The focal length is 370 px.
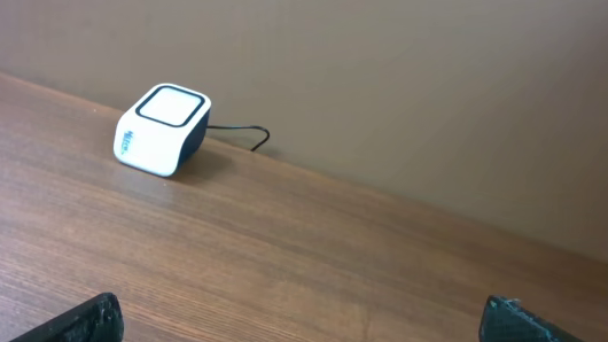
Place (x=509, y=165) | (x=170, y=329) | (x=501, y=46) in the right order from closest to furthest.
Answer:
1. (x=170, y=329)
2. (x=501, y=46)
3. (x=509, y=165)

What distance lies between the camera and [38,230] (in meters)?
0.34

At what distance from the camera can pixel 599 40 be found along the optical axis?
1.721 feet

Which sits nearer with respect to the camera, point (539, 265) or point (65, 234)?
point (65, 234)

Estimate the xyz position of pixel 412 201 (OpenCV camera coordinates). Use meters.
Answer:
(0.187, 0.052, 0.641)

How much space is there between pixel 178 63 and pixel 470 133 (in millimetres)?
489

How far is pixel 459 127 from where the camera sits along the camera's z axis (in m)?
0.59

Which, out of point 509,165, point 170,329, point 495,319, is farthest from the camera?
point 509,165

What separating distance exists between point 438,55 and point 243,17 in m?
0.30

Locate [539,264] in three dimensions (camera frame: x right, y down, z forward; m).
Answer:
(0.363, 0.144, 0.568)

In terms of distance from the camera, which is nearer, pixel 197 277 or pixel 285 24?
pixel 197 277

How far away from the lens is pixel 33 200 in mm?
379

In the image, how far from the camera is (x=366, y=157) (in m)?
0.63

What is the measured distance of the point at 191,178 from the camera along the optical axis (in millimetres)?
502

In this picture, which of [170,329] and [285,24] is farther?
[285,24]

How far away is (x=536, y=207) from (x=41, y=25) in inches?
34.96

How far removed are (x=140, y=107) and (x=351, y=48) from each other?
317 mm

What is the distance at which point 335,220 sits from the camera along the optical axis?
20.20 inches

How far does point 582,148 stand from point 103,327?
27.51 inches

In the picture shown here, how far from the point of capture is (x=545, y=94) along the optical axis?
1.837ft

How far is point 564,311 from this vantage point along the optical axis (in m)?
0.47

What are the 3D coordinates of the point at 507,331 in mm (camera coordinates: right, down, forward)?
(46, 36, 83)

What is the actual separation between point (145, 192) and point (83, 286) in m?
0.16
